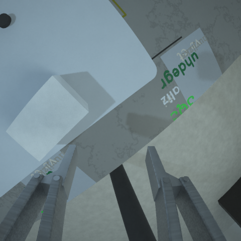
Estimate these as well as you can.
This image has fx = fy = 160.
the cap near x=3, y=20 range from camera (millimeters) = 144
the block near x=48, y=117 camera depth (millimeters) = 163
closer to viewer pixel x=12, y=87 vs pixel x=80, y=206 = pixel x=12, y=87
